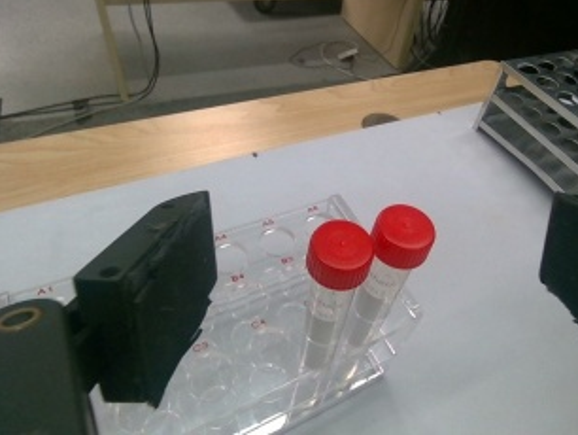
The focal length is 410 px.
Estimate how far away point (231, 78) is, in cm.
166.8
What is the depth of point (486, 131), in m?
0.407
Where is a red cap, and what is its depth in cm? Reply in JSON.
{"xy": [340, 256], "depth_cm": 12.6}
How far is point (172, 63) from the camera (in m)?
1.687
